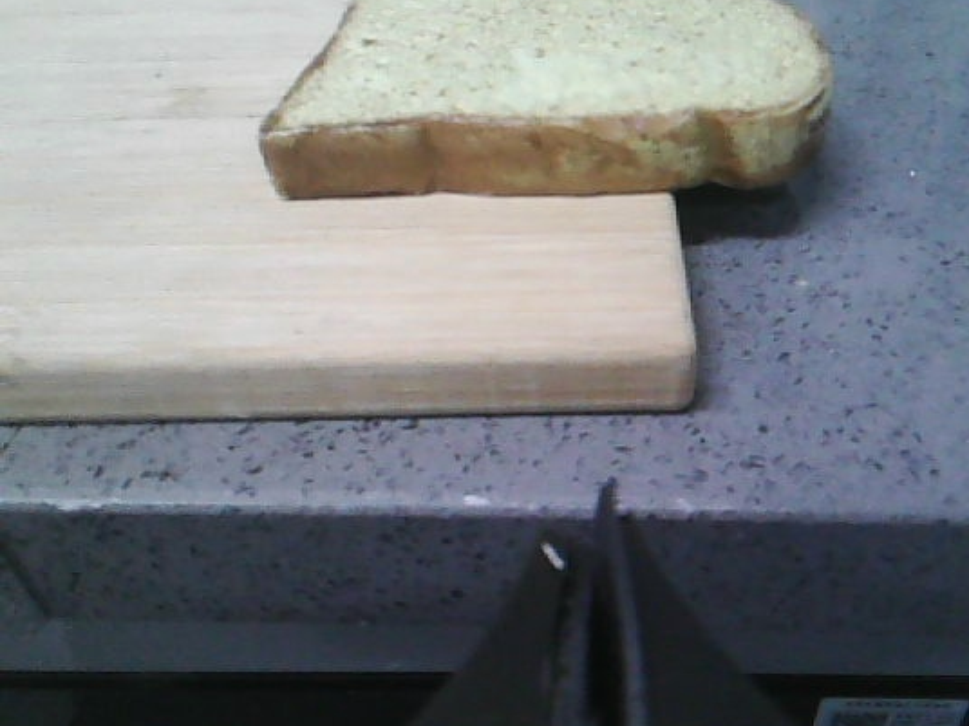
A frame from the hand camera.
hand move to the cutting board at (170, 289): left by 4 inches, up by 1 inch, forward by 4 inches
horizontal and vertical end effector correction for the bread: left by 0 inches, up by 2 inches
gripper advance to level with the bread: 6 inches
